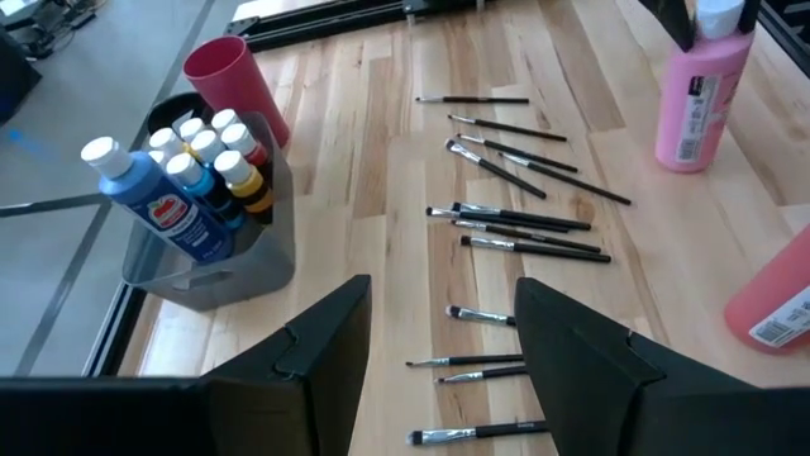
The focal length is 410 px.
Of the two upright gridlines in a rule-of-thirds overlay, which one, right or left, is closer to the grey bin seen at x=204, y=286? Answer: left
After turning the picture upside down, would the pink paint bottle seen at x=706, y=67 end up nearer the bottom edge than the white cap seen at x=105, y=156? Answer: yes
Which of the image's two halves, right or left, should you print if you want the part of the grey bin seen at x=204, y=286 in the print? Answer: left
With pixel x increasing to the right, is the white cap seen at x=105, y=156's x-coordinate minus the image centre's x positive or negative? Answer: negative
